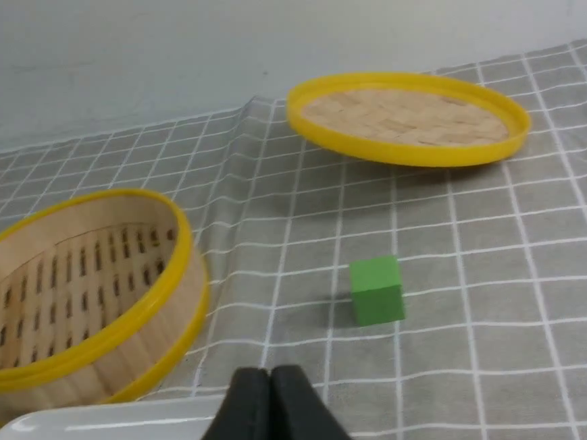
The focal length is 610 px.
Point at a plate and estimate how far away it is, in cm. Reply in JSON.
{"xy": [402, 119], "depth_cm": 64.1}
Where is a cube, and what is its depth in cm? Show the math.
Pixel: (375, 275)
Edges: (372, 259), (381, 322)
Span in pixels = sqrt((381 - 372)^2 + (322 - 259)^2) = 64 px
True span ≈ 4.8 cm
Depth = focal length * true span / span in pixels = 610 * 4.8 / 64 = 45.8 cm
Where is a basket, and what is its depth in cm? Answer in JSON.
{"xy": [66, 318], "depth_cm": 50.6}
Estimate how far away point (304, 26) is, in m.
0.755
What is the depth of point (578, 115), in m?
0.594
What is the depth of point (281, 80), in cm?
80.8
